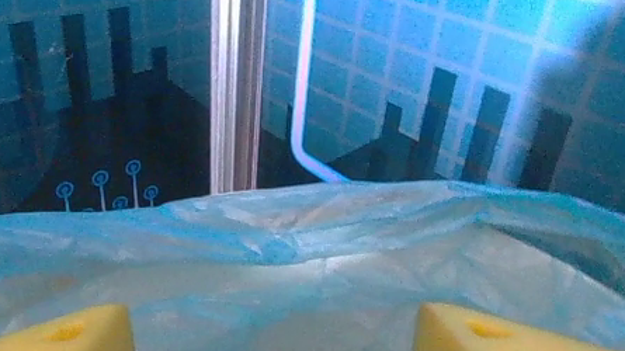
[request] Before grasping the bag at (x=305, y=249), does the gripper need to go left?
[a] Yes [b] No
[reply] b
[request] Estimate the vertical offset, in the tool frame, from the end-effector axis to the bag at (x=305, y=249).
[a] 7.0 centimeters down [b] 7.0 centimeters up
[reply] a
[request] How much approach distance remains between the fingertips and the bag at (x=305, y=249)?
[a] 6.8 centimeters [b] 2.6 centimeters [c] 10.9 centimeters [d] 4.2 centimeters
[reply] c
